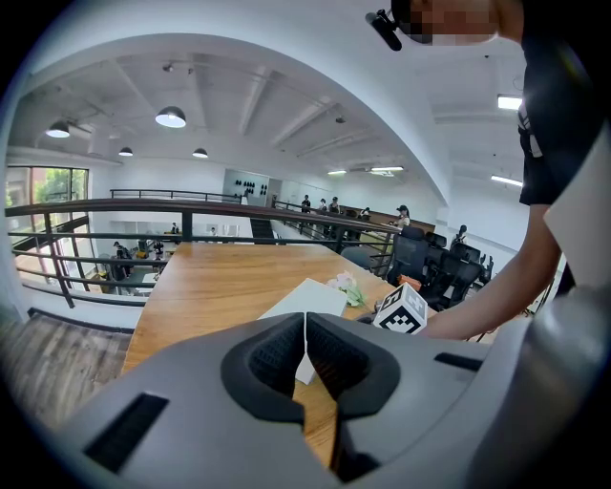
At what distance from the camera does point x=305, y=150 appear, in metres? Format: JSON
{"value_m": 5.437}

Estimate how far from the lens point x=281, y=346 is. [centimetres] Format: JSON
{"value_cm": 7.6}

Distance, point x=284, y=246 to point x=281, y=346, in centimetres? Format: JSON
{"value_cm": 91.7}

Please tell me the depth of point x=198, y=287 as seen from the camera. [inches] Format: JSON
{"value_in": 15.8}

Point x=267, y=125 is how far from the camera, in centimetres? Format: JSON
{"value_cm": 417.7}

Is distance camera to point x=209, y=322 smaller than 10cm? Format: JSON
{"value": false}

